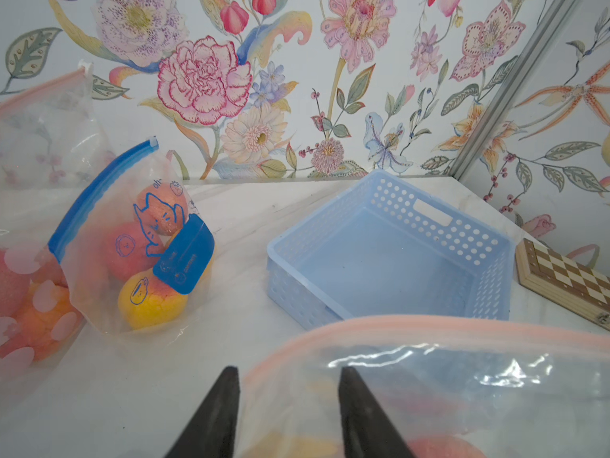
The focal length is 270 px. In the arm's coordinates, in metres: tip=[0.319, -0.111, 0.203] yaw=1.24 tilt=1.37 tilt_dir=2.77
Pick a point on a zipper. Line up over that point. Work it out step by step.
Zipper: at (77, 214)
Spot straight below the gripper: below the picture
Error right in the picture ≈ -0.146 m
Error up in the picture ≈ 0.113 m
Picture right, in the arm's axes = (cos(yaw), sin(yaw)) = (cos(1.24), sin(1.24)) = (0.325, 0.946)
Picture up, in the arm's axes = (-sin(yaw), cos(yaw)) = (-0.946, 0.325)
Move = error right × picture right + error up × picture up = -0.146 × (0.325, 0.946) + 0.113 × (-0.946, 0.325) = (-0.154, -0.101) m
Goal = tip + move = (0.319, -0.111) + (-0.154, -0.101) = (0.165, -0.212) m
Length of the move = √((-0.154)² + (-0.101)²) = 0.184 m
Lined up before the move (within 0.02 m)? 0.184 ≥ 0.02, so no
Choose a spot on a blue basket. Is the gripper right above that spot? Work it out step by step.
Blue basket: at (386, 252)
Spot straight below the gripper: below the picture
Error right in the picture ≈ 0.208 m
Error up in the picture ≈ 0.299 m
Picture right, in the arm's axes = (cos(yaw), sin(yaw)) = (cos(1.24), sin(1.24)) = (0.325, 0.946)
Picture up, in the arm's axes = (-sin(yaw), cos(yaw)) = (-0.946, 0.325)
Move = error right × picture right + error up × picture up = 0.208 × (0.325, 0.946) + 0.299 × (-0.946, 0.325) = (-0.215, 0.294) m
Goal = tip + move = (0.319, -0.111) + (-0.215, 0.294) = (0.104, 0.183) m
Length of the move = √((-0.215)² + 0.294²) = 0.364 m
Lined up (within 0.02 m)? 0.364 ≥ 0.02, so no
